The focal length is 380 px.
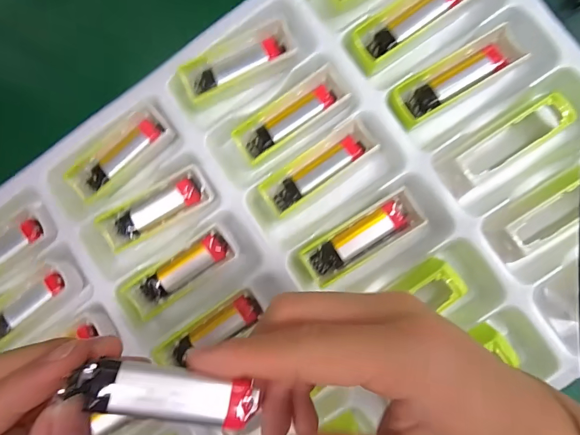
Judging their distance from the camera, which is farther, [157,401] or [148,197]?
[148,197]

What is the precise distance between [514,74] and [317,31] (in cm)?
13.3

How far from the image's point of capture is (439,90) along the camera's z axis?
0.813 feet

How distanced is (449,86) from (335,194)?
3.97 inches

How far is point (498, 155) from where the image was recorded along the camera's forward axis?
256 millimetres

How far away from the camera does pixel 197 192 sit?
271 millimetres

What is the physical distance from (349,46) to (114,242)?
211 millimetres

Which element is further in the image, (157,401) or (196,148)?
(196,148)

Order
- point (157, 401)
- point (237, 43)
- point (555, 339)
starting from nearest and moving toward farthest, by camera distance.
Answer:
point (157, 401) → point (555, 339) → point (237, 43)

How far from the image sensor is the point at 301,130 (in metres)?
0.254

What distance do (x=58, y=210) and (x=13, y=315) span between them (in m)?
0.085

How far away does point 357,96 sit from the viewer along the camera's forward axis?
0.252m

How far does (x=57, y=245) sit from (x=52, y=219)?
0.062ft

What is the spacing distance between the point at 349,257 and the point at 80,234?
191 mm

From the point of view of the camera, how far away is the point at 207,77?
268mm

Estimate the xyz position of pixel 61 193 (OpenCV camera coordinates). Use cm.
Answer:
(-16.3, -1.7, 27.4)

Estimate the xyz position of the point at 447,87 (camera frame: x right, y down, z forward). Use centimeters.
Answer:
(10.2, -8.4, 24.7)

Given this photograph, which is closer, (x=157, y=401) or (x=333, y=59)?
(x=157, y=401)

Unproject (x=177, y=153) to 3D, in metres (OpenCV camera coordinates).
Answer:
(-0.079, -0.045, 0.269)

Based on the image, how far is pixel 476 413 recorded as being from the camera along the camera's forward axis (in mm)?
124

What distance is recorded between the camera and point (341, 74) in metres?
0.251

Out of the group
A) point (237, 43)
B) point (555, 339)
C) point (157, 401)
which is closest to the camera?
point (157, 401)

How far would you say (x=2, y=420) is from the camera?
0.120 meters
